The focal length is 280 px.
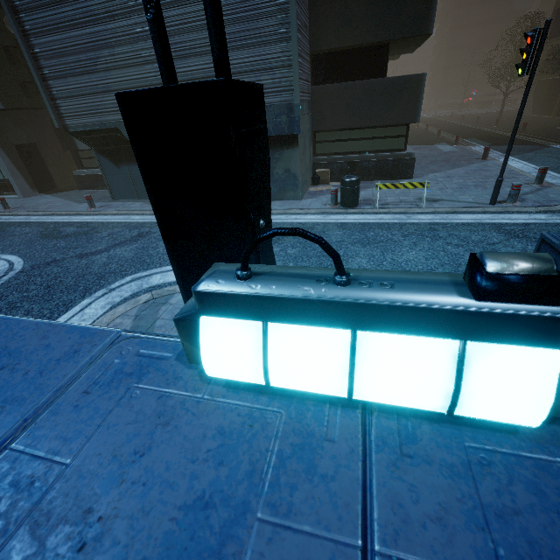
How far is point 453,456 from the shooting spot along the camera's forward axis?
81 cm

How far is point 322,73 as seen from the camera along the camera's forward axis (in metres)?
10.7

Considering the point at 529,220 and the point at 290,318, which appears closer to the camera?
the point at 290,318

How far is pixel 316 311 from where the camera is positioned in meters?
0.85

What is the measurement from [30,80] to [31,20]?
653 cm

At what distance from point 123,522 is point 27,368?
0.93 m

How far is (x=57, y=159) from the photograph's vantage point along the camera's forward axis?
16.5 m

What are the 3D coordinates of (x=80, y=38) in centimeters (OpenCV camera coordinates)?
(-633, -766, 887)

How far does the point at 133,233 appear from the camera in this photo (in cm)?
880

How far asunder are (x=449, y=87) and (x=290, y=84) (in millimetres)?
68588

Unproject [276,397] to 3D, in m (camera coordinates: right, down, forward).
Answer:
(-0.01, 0.43, 1.03)

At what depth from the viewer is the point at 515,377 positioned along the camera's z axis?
29.9 inches

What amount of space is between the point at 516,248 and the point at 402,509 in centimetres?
702

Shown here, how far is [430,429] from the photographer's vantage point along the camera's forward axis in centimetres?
88

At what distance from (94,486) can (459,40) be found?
252 ft

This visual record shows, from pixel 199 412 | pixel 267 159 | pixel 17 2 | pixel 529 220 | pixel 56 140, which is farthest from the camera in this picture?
pixel 56 140

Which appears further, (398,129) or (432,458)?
(398,129)

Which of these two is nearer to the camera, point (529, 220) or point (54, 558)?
point (54, 558)

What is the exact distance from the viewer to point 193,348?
109 centimetres

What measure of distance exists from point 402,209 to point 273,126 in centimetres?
479

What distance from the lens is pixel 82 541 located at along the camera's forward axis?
72 cm

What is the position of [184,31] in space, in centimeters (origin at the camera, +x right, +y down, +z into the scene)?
(-278, -719, 812)

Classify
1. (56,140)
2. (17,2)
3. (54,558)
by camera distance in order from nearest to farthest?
(54,558)
(17,2)
(56,140)
